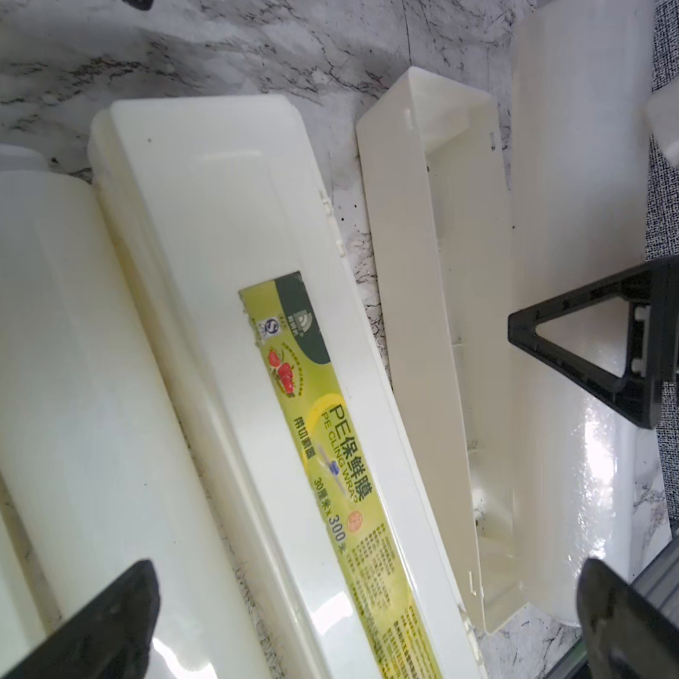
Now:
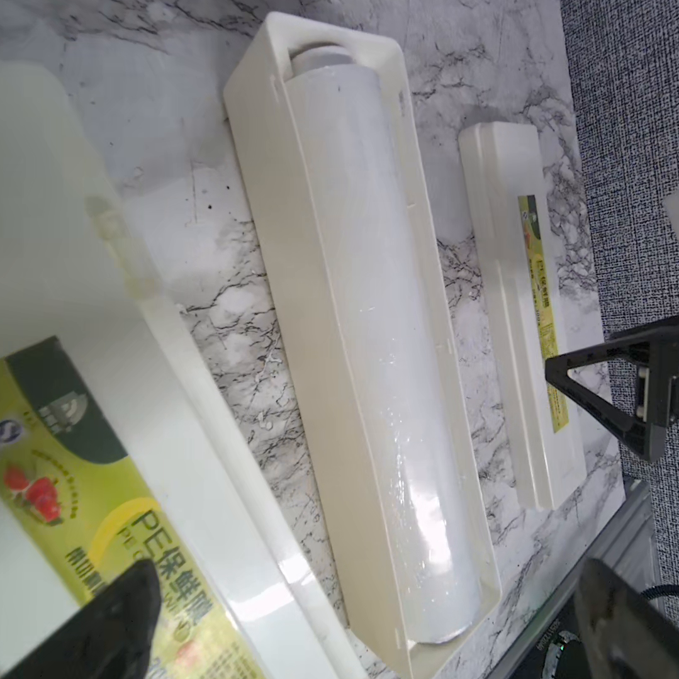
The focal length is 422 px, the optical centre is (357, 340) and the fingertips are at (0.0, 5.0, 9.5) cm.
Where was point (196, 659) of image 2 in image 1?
[359, 526]
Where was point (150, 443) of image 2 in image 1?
[342, 358]
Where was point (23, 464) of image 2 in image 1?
[277, 350]
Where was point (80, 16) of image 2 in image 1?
[271, 78]
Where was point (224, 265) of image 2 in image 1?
[350, 264]
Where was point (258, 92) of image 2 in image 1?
[390, 126]
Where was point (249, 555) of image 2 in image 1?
[397, 464]
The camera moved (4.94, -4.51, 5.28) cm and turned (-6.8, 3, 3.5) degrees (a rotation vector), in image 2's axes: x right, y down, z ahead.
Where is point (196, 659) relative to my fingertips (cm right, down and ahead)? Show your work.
Same point in image 1: (359, 526)
Lens distortion: small
Without the rotation = (359, 526) rotated by (6.8, -3, -3.5) degrees = (347, 469)
Parallax in y = 469 - 659 = -190 px
Pixels from centre = 469 - 340 = 129 px
Depth = (focal length * move down - pixels from centre * move ahead) / parallax = (422 * (-4.51) - 129 * 5.28) / (-190) = (-1903.22 - 681.12) / (-190) = -2584.34 / (-190) = 13.6 cm
Right of the camera: about -5.2 cm
Down from the camera: about 9.6 cm
From the fingertips = (right, down, depth) - fingertips = (-5.2, 9.6, 13.6) - (0.0, 5.0, 9.5) = (-5.2, 4.6, 4.1) cm
Is that point where the fingertips would close? no
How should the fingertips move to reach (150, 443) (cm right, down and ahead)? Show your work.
Same point in image 1: (342, 358)
Lens distortion: small
Without the rotation = (342, 358) rotated by (6.8, -3, -3.5) degrees = (319, 309)
Parallax in x = 319 - 150 = 169 px
Pixels from centre = 319 - 357 = -38 px
Depth = (focal length * move right - pixels from centre * move ahead) / parallax = (422 * 4.94 - (-38) * 5.28) / 169 = (2084.68 - (-200.64)) / 169 = 2285.32 / 169 = 13.5 cm
Right of the camera: about -6.6 cm
Down from the camera: about 3.1 cm
From the fingertips = (right, down, depth) - fingertips = (-6.6, 3.1, 13.5) - (0.0, 5.0, 9.5) = (-6.6, -1.9, 4.0) cm
Is that point where the fingertips would close? no
